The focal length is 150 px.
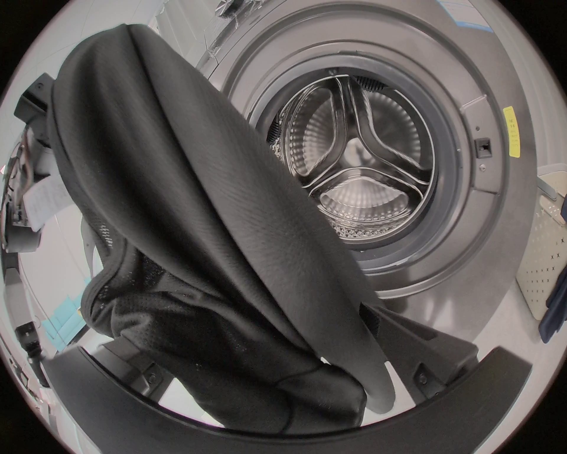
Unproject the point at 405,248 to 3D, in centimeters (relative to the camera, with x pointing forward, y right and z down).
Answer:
(18.1, 17.1, 3.0)

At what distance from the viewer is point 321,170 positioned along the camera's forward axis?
48.1 centimetres

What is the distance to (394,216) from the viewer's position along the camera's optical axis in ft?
1.299

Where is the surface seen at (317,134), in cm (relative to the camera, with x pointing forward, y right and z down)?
(43.3, 10.6, -29.0)

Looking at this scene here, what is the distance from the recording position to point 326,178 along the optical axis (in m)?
0.484

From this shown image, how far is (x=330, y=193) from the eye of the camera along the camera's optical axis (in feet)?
1.686

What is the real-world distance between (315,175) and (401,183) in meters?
0.271

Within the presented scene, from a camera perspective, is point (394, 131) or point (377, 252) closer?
point (377, 252)

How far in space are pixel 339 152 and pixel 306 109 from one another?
0.175 meters

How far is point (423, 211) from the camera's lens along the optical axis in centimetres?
18.9

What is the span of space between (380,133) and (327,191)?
250mm

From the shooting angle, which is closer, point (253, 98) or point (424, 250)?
point (424, 250)

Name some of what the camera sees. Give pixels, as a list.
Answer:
- garment (206, 224)

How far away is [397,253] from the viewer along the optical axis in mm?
190

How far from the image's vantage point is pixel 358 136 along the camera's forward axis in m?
0.353

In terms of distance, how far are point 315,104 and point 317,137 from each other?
4.16 inches

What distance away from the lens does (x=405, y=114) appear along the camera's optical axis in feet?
0.902

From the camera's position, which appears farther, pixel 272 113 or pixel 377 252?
pixel 377 252
